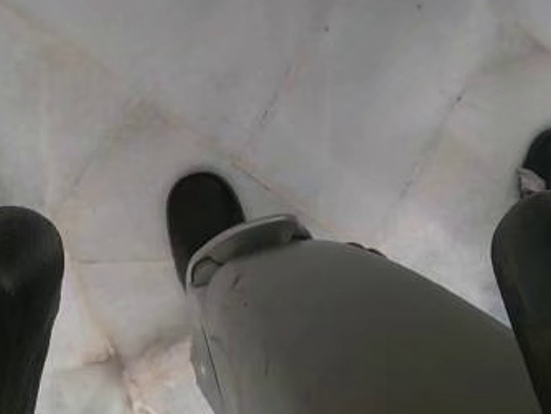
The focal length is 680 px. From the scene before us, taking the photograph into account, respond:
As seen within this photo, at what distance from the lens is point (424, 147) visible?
599mm

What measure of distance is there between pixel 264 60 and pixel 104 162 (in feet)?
0.531

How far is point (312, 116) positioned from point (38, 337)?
508mm

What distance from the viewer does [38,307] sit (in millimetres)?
87

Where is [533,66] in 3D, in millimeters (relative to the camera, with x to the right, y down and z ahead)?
(226, -123, 602)

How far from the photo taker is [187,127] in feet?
1.870

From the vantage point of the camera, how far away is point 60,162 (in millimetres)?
560

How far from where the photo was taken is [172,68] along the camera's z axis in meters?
0.562

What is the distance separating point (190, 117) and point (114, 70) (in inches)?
2.95

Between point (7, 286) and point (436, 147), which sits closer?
point (7, 286)

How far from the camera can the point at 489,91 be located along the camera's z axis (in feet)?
1.969

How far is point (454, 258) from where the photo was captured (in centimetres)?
61.6

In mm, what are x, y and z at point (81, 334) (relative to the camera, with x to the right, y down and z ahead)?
(-171, 112, 581)

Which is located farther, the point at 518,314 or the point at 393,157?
the point at 393,157

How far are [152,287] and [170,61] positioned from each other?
19.5cm

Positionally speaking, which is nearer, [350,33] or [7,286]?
[7,286]

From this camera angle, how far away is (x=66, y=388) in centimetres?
58.5

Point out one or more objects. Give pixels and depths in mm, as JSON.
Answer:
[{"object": "pale marble floor", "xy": [114, 5], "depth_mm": 551}]
